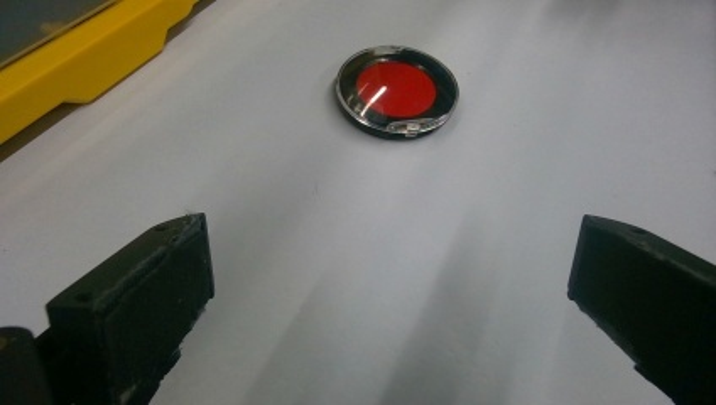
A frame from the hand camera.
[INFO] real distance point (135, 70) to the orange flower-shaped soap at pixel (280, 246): not in this picture
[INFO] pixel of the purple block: not in this picture
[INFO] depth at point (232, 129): 7.1 inches
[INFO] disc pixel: (397, 91)
